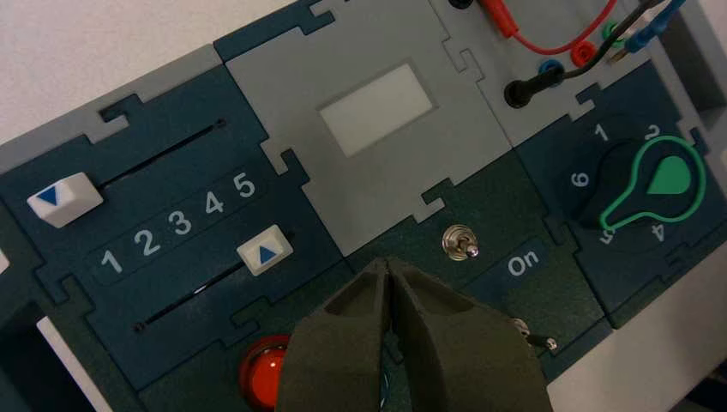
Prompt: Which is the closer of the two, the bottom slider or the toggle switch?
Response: The bottom slider.

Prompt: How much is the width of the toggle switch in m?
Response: 0.017 m.

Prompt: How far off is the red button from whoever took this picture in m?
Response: 0.147 m.

